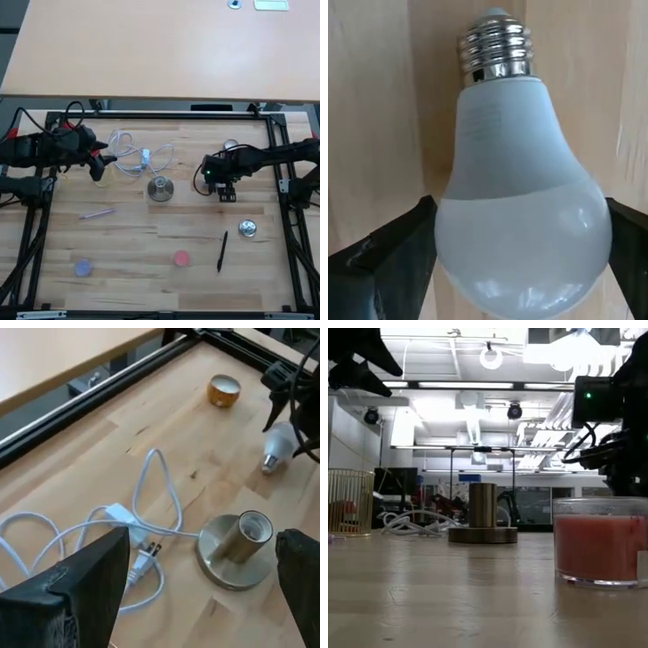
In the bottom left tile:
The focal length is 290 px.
left or right to line up w/ the grey round socket stand at (x=238, y=546)? Reply in plain English. -> The answer is right.
Left/right offset of the lightbulb at (x=280, y=442) with respect to the end effector? Use centimeters. Reply in plain English. -> Approximately 15.5 centimeters to the right.
